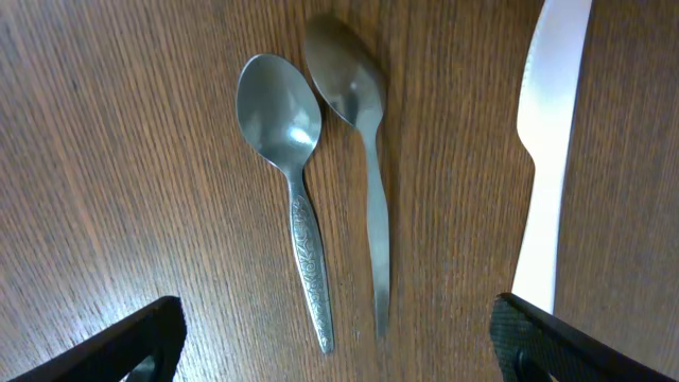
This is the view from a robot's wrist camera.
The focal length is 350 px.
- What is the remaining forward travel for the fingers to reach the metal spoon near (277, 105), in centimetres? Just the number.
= 5.4
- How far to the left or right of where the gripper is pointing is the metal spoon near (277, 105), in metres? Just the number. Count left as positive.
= +0.022
